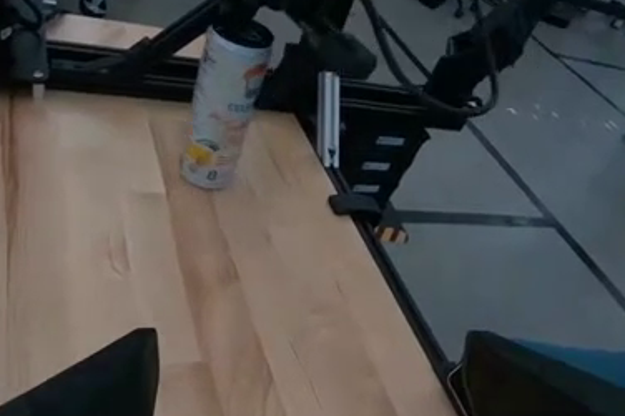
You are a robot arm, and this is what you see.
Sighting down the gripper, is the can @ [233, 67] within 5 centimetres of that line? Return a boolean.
False
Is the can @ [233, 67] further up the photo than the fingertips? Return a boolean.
True.
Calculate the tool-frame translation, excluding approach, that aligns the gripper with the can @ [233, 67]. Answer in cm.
Left by 4.7 centimetres, up by 5.9 centimetres.
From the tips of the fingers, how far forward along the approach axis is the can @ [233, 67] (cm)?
38.3 centimetres.
